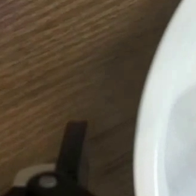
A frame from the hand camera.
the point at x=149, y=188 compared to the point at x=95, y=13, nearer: the point at x=149, y=188
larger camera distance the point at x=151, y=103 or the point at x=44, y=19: the point at x=44, y=19
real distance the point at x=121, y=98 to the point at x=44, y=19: 5.4cm
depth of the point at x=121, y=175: 23.0cm
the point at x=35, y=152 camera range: 21.6cm
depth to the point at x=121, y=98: 21.9cm
